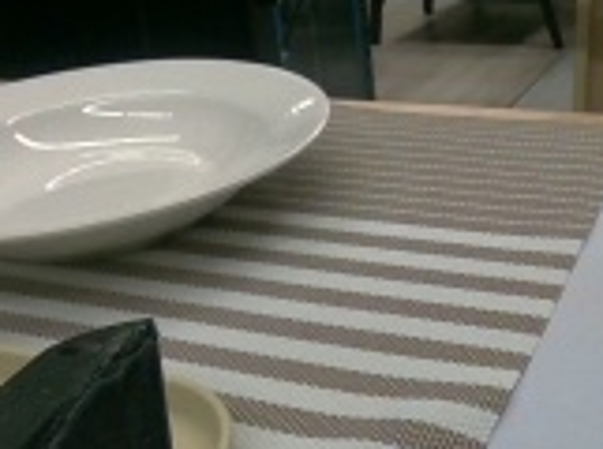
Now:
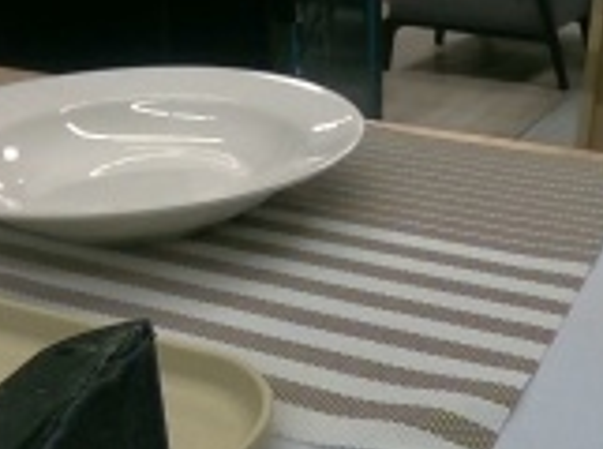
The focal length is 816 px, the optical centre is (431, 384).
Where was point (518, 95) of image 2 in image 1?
[513, 58]
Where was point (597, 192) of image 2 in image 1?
[588, 159]
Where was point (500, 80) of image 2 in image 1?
[493, 44]
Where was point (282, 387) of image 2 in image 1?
[249, 408]
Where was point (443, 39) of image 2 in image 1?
[432, 7]
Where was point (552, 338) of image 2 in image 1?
[544, 327]
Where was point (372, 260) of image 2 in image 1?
[346, 254]
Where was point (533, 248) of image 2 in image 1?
[520, 227]
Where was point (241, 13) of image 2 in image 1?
out of view
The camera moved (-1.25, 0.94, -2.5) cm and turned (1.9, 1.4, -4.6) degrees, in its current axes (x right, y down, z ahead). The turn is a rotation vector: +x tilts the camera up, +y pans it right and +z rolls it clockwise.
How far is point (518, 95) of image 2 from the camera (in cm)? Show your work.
Same point in image 1: (513, 58)
Lens distortion: small
With the camera's turn undone = (513, 58) rotated by (-1.9, -1.4, 4.6) degrees = (516, 96)
Shift in x = 516 − 518 = -2 px, too small to triangulate
Depth ≈ 316.6 cm
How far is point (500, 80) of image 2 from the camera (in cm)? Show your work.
Same point in image 1: (493, 44)
Lens distortion: small
With the camera's turn undone = (493, 44) rotated by (-1.9, -1.4, 4.6) degrees = (498, 81)
Shift in x = 498 − 500 = -2 px, too small to triangulate
Depth ≈ 334.7 cm
